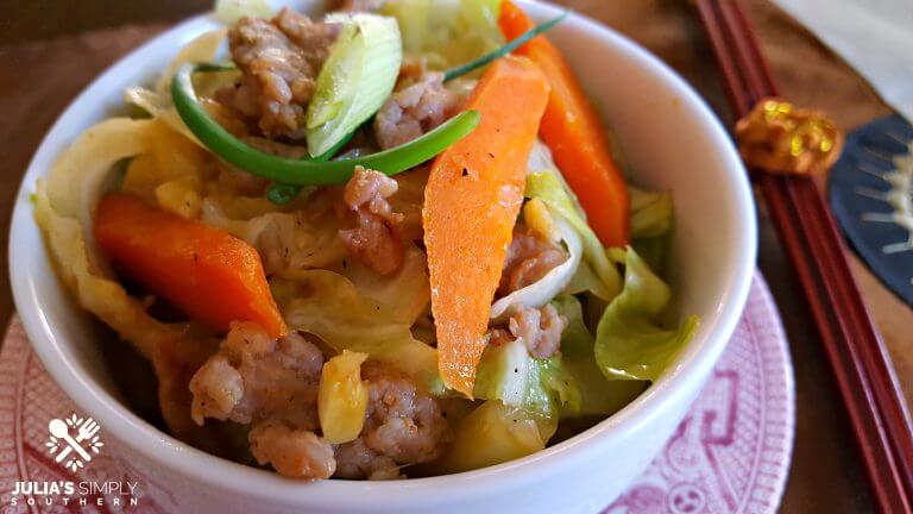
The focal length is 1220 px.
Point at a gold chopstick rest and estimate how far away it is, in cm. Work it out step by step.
Position in the image: (788, 138)
Edges: (736, 130), (842, 148)
Size in pixels = √((842 - 736)² + (148 - 130)²) = 108 px
Real size ≈ 2.4 cm
Distance from the camera = focal length · real size / size in pixels = 1220 · 2.4 / 108 = 27.1 cm
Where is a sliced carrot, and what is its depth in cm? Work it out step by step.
Position in the image: (479, 212)
Edges: (444, 381), (512, 57)
Size in pixels = √((512 - 444)² + (381 - 57)²) = 331 px
Real size ≈ 5.2 cm
Distance from the camera = focal length · real size / size in pixels = 1220 · 5.2 / 331 = 19.2 cm
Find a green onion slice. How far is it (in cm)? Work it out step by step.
Position in the image: (309, 167)
Edges: (186, 124), (471, 131)
Size in pixels = √((471 - 186)² + (131 - 124)²) = 285 px
Real size ≈ 4.6 cm
Distance from the camera = focal length · real size / size in pixels = 1220 · 4.6 / 285 = 19.7 cm
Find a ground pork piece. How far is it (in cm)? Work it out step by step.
Position in the image: (258, 378)
Edges: (190, 386), (320, 371)
Size in pixels = √((320 - 190)² + (386 - 371)²) = 131 px
Real size ≈ 1.9 cm
Distance from the camera = focal length · real size / size in pixels = 1220 · 1.9 / 131 = 17.7 cm
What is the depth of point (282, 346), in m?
0.182
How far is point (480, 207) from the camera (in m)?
0.192
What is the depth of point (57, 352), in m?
0.189
